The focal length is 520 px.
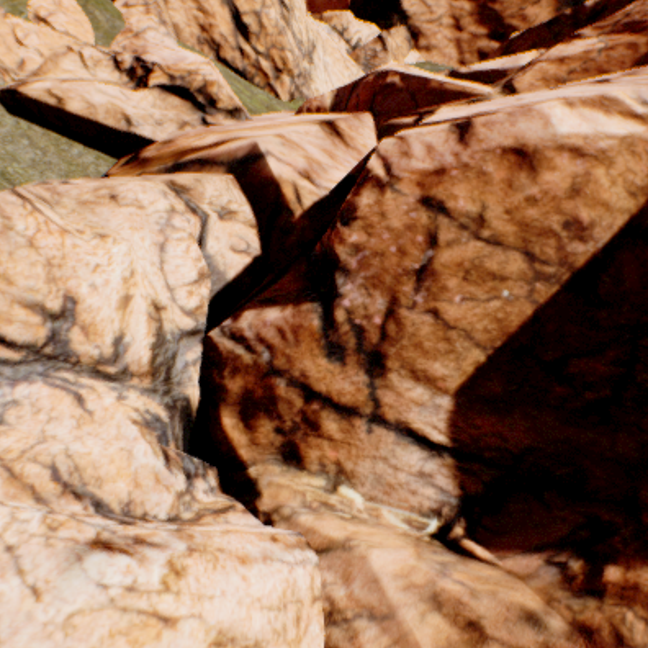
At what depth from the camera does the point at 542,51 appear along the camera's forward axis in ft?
47.1

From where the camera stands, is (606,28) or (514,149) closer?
(514,149)

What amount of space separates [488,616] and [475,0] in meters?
33.1

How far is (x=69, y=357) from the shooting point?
625cm

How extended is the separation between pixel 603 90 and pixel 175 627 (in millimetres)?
8502

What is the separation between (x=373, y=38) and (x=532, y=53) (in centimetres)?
1533

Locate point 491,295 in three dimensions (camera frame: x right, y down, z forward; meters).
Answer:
(2.17, -0.34, 6.72)

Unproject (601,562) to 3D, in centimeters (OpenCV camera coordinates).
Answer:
(261, 224, 462)

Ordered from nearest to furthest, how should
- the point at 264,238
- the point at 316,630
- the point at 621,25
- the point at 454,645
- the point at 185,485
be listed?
the point at 454,645 < the point at 316,630 < the point at 185,485 < the point at 264,238 < the point at 621,25

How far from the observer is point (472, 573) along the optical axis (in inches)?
190

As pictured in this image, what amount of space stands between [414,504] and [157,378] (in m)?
3.54

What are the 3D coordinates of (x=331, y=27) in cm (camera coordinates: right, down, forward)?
(43, -1414, 2674)

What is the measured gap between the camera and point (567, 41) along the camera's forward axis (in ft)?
43.1

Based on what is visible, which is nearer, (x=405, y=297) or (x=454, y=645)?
(x=454, y=645)

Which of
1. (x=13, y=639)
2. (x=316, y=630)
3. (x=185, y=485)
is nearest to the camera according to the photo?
(x=13, y=639)

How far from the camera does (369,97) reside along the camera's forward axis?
14.6 metres

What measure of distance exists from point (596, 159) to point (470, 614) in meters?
5.83

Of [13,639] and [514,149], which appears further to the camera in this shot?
[514,149]

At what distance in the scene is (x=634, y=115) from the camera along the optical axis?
23.9ft

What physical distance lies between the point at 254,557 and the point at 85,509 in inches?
67.5

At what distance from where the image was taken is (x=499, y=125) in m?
7.27

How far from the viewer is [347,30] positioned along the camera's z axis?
26.9m

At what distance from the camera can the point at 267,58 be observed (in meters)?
20.3
